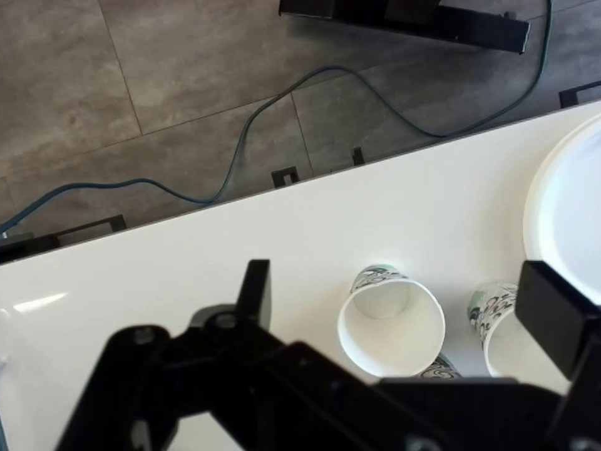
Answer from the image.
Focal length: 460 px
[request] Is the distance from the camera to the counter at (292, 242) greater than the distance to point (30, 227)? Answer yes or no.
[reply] no
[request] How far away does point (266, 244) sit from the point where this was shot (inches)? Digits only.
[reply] 19.5
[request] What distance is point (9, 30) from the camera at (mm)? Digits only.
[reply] 1370
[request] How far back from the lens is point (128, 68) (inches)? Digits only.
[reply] 53.3
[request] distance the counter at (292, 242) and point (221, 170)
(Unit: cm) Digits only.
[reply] 92.2
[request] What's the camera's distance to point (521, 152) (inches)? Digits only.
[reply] 17.9
